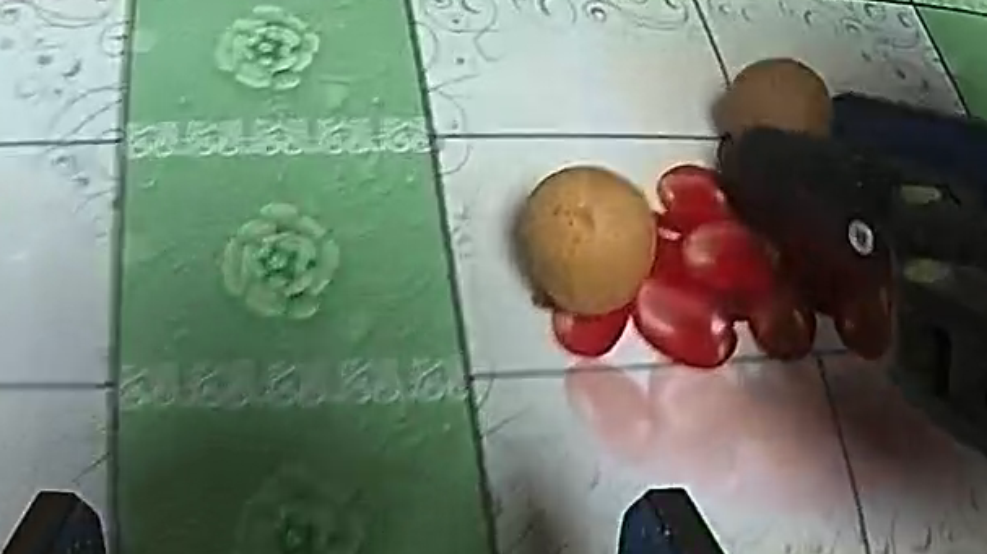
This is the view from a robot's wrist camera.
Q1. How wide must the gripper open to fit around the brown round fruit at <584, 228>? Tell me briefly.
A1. Around 2.3 cm, I'd say.

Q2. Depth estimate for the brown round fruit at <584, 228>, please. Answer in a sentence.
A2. It's 15.9 cm away.

